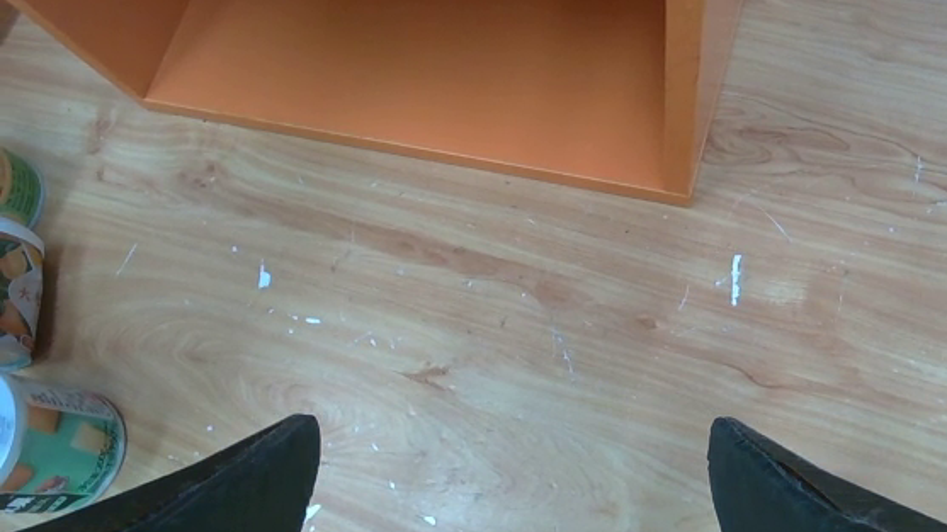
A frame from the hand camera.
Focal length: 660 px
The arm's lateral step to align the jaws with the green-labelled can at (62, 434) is 0.22 metres left.
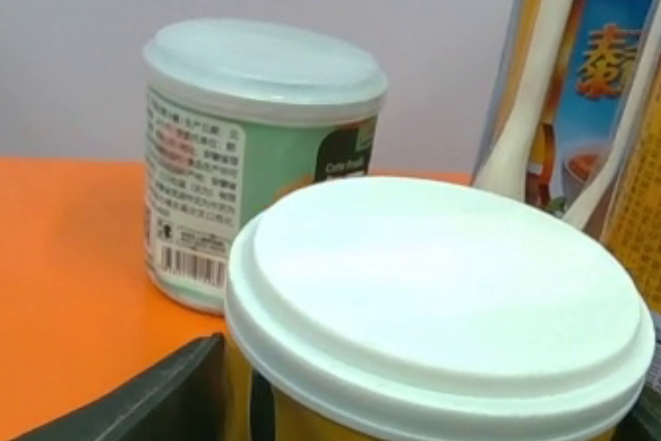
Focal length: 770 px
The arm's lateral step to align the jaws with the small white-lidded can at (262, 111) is 0.04 metres left.
